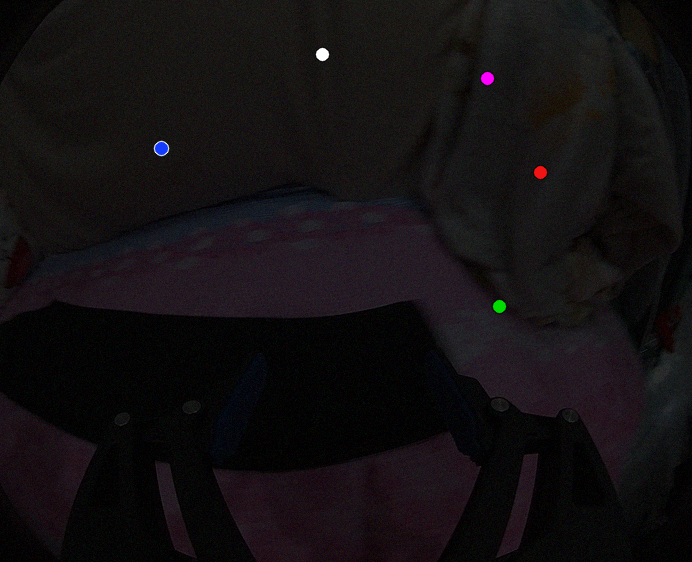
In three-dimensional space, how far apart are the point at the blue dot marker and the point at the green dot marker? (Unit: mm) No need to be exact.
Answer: 581 mm.
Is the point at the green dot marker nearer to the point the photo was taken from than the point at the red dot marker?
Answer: No.
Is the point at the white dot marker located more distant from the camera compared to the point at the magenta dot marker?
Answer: Yes.
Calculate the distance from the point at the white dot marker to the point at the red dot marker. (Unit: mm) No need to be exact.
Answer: 350 mm.
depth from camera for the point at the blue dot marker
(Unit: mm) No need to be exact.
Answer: 335 mm.
